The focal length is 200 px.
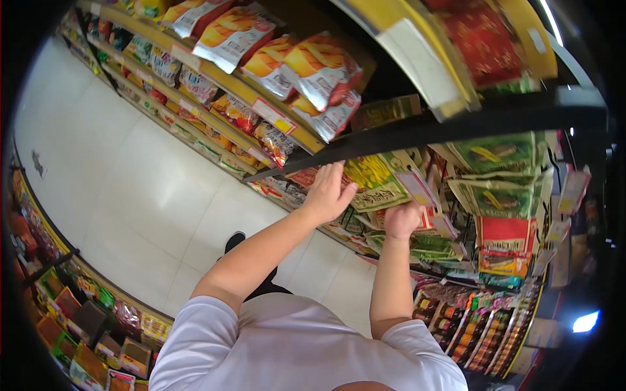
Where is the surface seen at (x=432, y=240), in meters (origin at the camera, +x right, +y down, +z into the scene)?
(0.413, 0.158, 0.600)

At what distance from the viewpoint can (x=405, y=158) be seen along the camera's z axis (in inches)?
12.58

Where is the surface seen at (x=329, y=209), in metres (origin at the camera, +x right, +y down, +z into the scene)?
(0.029, 0.027, 0.390)

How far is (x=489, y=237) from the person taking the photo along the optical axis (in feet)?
1.116

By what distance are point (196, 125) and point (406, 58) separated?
81.3cm

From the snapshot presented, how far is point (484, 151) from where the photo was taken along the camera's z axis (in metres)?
0.193

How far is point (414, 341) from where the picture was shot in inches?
10.14

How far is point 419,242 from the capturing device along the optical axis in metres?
0.630

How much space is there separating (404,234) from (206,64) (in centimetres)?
51.2

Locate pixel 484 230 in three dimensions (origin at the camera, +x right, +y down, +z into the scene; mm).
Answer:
(411, 85, 348)

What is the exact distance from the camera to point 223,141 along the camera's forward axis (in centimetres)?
72.5

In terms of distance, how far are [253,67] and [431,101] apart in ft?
0.858

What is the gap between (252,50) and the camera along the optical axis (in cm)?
25.1

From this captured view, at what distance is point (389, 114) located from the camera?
1.282ft

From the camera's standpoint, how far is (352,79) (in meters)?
0.273

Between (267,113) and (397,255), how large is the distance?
0.391 m

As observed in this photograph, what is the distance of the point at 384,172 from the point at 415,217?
0.357 feet

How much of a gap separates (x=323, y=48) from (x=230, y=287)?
0.397 metres
